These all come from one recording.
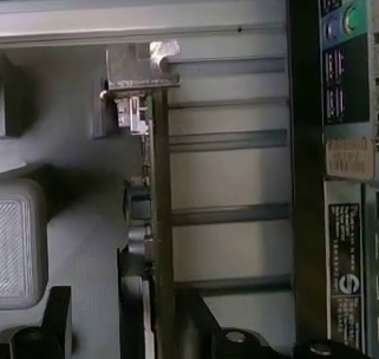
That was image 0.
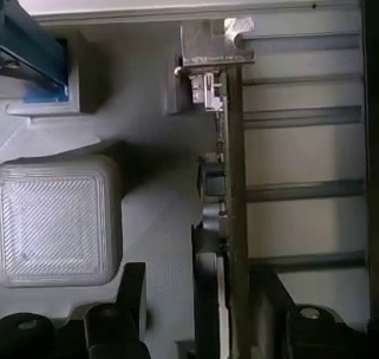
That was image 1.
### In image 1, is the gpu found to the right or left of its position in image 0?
right

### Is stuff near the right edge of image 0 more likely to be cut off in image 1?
yes

